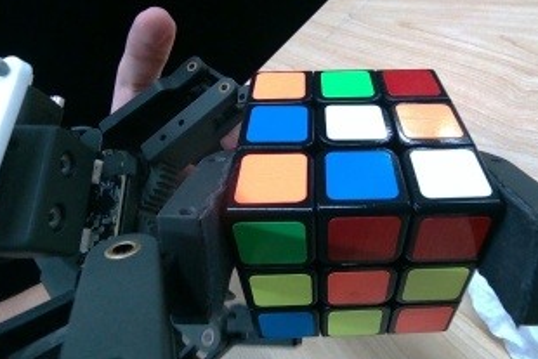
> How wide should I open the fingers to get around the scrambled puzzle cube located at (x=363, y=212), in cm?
Around 5.4 cm, I'd say.
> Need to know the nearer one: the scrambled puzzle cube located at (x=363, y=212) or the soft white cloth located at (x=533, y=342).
Should be the scrambled puzzle cube.
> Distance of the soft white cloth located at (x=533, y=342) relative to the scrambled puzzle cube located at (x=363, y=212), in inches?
Close to 6.3 in.
